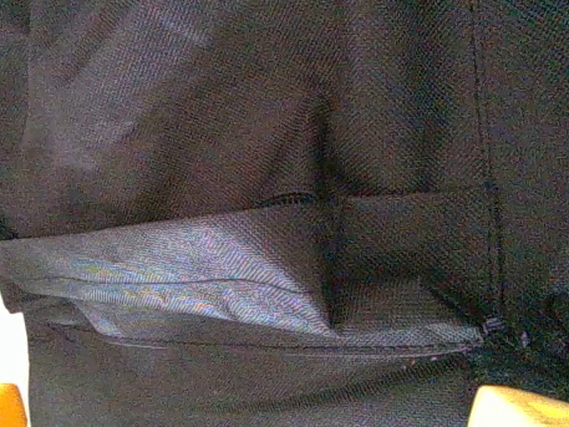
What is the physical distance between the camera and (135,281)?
0.177 metres

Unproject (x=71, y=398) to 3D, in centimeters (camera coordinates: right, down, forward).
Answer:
(-11.0, 9.6, 24.0)

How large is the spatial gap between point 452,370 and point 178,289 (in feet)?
0.303

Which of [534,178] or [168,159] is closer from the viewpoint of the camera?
[534,178]

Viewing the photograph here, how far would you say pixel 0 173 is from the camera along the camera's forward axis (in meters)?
0.229

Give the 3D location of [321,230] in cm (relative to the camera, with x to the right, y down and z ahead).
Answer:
(1.1, 0.5, 14.6)

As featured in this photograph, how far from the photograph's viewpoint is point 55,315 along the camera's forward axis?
9.75 inches

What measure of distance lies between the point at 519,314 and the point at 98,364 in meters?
0.192

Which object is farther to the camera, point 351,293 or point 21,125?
point 21,125

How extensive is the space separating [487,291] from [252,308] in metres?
0.070

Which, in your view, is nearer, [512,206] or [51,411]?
[512,206]

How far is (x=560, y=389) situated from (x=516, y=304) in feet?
0.077

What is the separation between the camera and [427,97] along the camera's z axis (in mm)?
146

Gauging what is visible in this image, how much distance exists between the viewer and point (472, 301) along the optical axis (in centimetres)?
14.3

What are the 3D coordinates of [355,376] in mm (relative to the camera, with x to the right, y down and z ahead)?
(23, 54, 163)

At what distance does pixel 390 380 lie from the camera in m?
0.159

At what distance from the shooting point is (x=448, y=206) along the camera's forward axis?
14.4 cm

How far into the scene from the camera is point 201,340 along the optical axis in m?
0.198

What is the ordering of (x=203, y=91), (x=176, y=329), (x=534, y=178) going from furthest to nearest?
(x=176, y=329)
(x=203, y=91)
(x=534, y=178)

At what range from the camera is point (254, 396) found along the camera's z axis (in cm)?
18.5

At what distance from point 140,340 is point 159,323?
2.2cm

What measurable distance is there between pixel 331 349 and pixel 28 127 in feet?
0.530

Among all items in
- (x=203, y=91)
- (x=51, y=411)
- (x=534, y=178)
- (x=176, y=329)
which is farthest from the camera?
(x=51, y=411)
